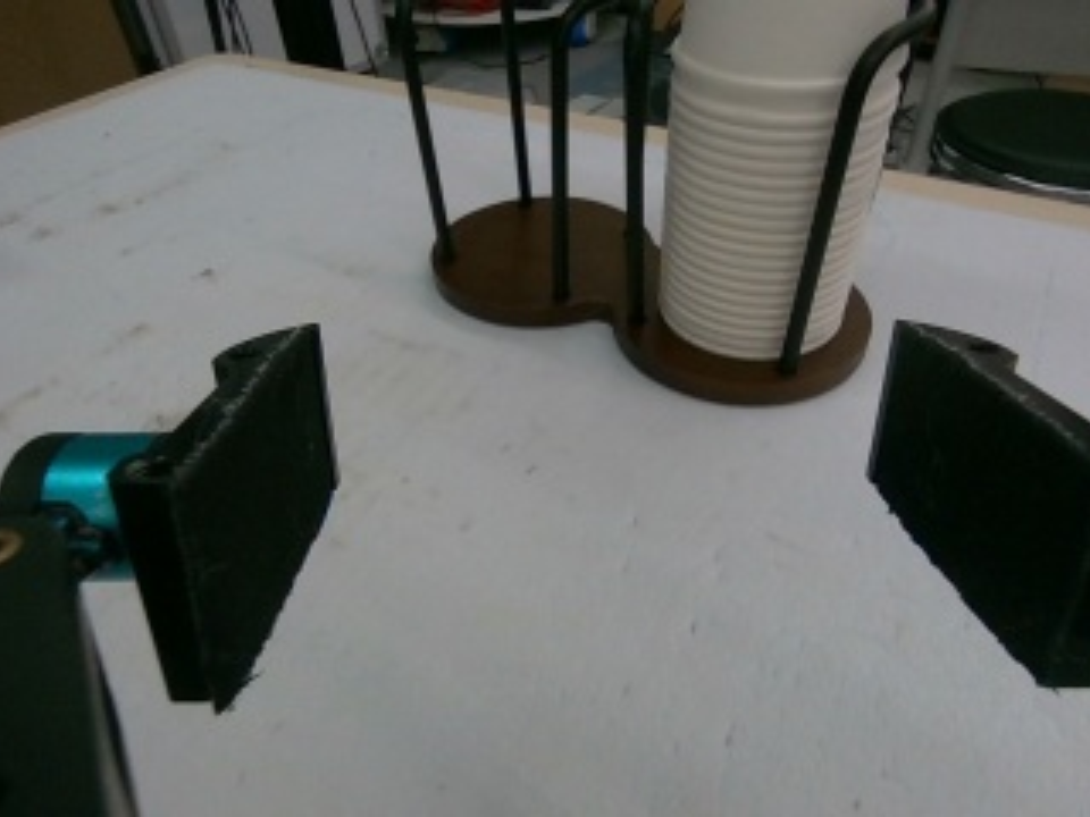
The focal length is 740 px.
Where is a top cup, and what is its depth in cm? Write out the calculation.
Position in the image: (798, 42)
Endpoints: (679, 40), (870, 40)
Apparent size = 870 - 679 = 191 px
Real size ~ 5.9 cm
Distance from the camera = focal length * real size / apparent size = 740 * 5.9 / 191 = 22.9 cm
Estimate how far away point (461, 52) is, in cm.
283.7
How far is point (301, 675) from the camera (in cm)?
20.9
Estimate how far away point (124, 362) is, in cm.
32.4
